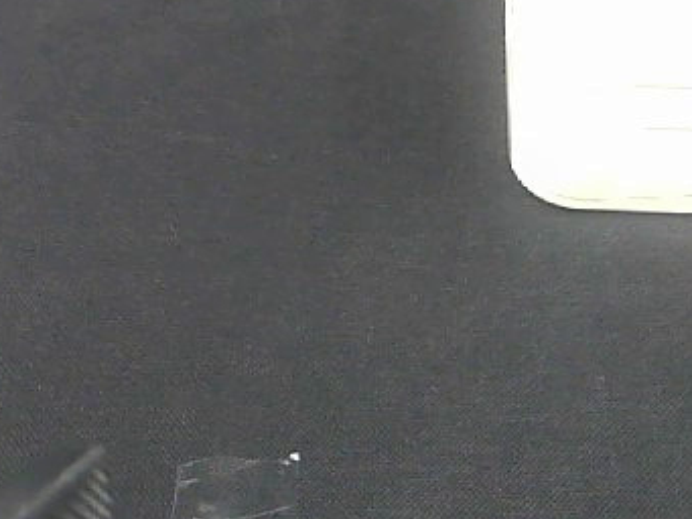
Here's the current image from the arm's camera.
Next: pixel (x=638, y=465) or pixel (x=615, y=183), which is closer to the camera? Pretty sure it's pixel (x=638, y=465).
Does pixel (x=512, y=112) appear deeper in the image than pixel (x=23, y=57)? No
What's the camera depth reading for pixel (x=408, y=367)? Its depth is about 38.6 centimeters.
Pixel (x=5, y=471) further away than pixel (x=447, y=118)? No
What is the true 3D distance from pixel (x=615, y=183) to pixel (x=408, y=367)? 11.9 centimeters
